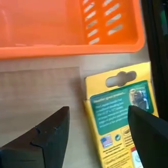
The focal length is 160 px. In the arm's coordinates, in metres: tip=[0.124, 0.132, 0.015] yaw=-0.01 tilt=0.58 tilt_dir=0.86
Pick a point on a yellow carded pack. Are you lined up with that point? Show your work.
Yellow carded pack: at (122, 123)
Spot straight below the gripper: (89, 112)
Gap right in the picture ~ 0.031 m
Gap up in the picture ~ -0.011 m
Picture right, in the arm's axes = (cos(yaw), sin(yaw)) = (cos(-0.01), sin(-0.01)) = (1.000, -0.010)
Picture up, in the arm's axes = (-sin(yaw), cos(yaw)) = (0.010, 1.000)
Move = gap right * picture right + gap up * picture up = 0.031 * (1.000, -0.010) + (-0.011) * (0.010, 1.000) = (0.031, -0.011) m
Goal = tip + move = (0.124, 0.132) + (0.031, -0.011) = (0.155, 0.121) m
Length of the move = sqrt(0.031**2 + (-0.011)**2) = 0.033 m
Lined up (within 0.02 m)? 0.033 >= 0.02, so no
